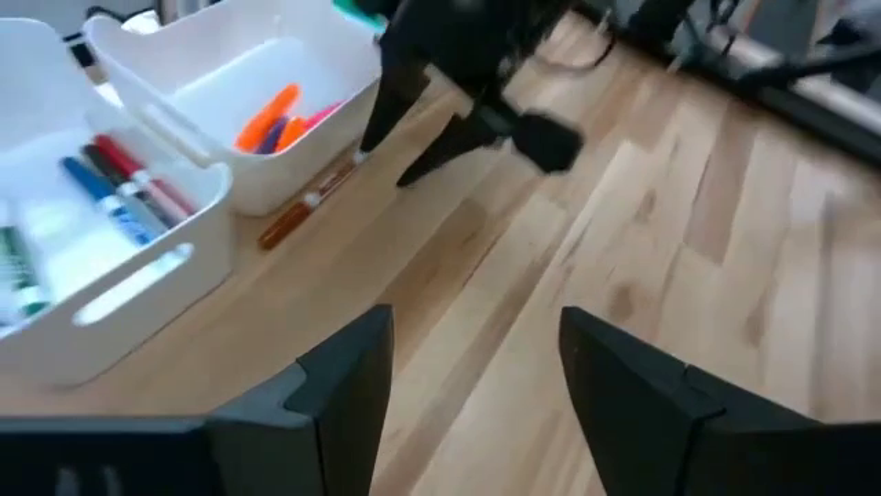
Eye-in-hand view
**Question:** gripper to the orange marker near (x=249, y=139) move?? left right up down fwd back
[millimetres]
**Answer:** 166mm left, 18mm up, 267mm forward

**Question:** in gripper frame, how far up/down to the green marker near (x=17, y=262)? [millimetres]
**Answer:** 42mm down

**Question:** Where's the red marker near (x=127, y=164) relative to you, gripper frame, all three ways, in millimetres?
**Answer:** 235mm left, 7mm up, 217mm forward

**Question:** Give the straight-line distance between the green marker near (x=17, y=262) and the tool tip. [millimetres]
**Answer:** 311mm

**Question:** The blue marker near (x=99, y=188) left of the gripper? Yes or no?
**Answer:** yes

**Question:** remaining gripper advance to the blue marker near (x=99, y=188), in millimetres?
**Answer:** 203mm

